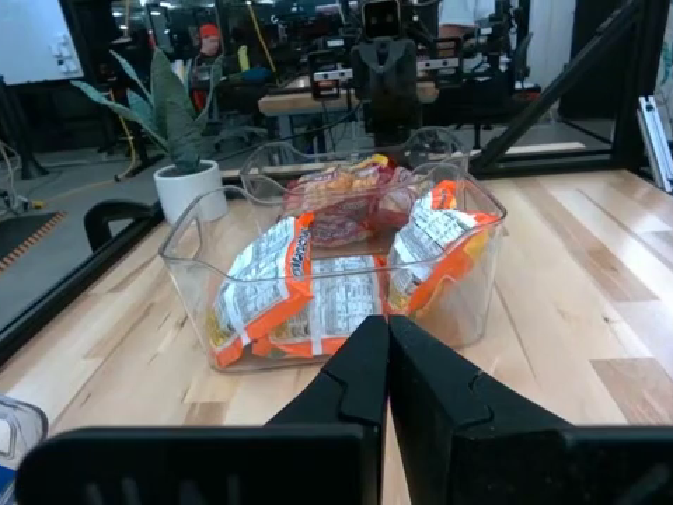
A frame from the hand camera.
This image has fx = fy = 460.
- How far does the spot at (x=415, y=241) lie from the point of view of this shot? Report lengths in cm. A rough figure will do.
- 38 cm
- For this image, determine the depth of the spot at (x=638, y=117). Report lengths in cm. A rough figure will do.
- 69 cm
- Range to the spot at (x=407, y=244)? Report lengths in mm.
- 384 mm
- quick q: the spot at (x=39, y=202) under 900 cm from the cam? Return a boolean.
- True
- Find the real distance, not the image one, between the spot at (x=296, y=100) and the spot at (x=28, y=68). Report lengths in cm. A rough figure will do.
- 419 cm
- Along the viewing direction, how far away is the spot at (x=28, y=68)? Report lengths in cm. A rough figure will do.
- 474 cm
